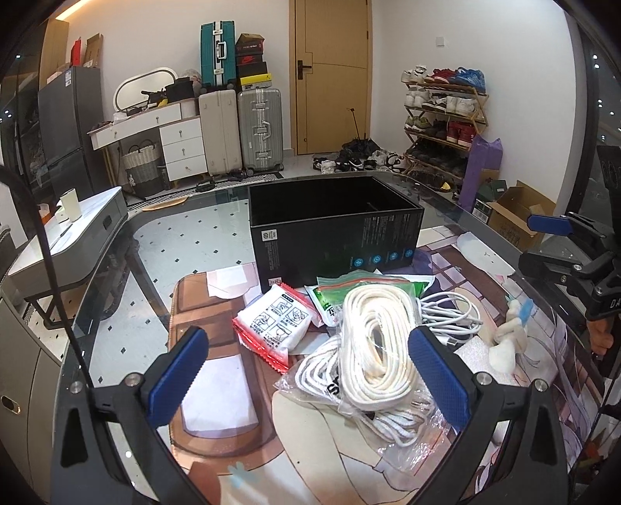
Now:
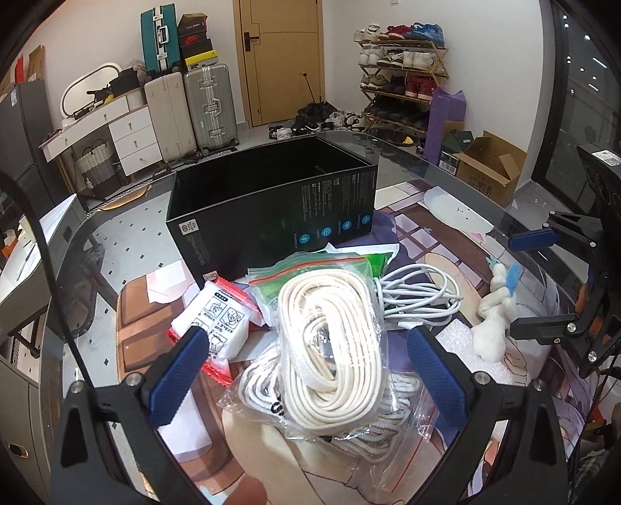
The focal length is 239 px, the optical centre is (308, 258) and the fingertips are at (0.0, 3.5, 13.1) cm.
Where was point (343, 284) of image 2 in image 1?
[394, 298]
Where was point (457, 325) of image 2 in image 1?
[476, 341]
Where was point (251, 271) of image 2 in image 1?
[319, 279]
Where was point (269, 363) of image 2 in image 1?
[327, 353]
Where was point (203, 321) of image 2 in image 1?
[270, 315]
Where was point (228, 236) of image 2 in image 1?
[299, 249]
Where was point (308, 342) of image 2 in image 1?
[367, 335]
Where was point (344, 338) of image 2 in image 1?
[394, 337]
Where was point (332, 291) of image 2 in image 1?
[386, 301]
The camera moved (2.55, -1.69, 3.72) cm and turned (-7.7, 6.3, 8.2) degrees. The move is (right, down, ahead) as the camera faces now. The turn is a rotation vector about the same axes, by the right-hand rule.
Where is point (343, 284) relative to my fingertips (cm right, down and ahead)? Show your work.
In image 1: (394, 298)
Lens distortion: small
Without the rotation = (394, 298) rotated by (7.7, -6.3, -8.2) degrees = (367, 255)
Disparity in y = 255 - 284 = -29 px
Pixels from centre = 255 - 258 = -3 px
Depth = (focal length · move down - pixels from centre · move ahead) / disparity = (239 · (-1.69) - (-3) · 3.72) / (-29) = (-403.91 - (-11.16)) / (-29) = -392.75 / (-29) = 13.5 cm
Right of the camera = (x - centre x) · depth / focal length = (343 - 308) · 13.5 / 239 = 2.0 cm
Down from the camera = (y - centre y) · depth / focal length = (284 - 258) · 13.5 / 239 = 1.5 cm
Offset = (right, down, depth) - fingertips = (2.0, 1.5, 13.5) - (0.0, 3.5, 13.1) = (2.0, -2.0, 0.4) cm
Between the fingers? maybe
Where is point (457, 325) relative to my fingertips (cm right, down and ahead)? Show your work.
In image 1: (476, 341)
Lens distortion: too large to triangulate
Depth ≈ 12.5 cm
Right of the camera ≈ 9.4 cm
Down from the camera ≈ 4.3 cm
Offset = (right, down, depth) - fingertips = (9.4, 4.3, 12.5) - (0.0, 3.5, 13.1) = (9.4, 0.8, -0.6) cm
Between the fingers? no
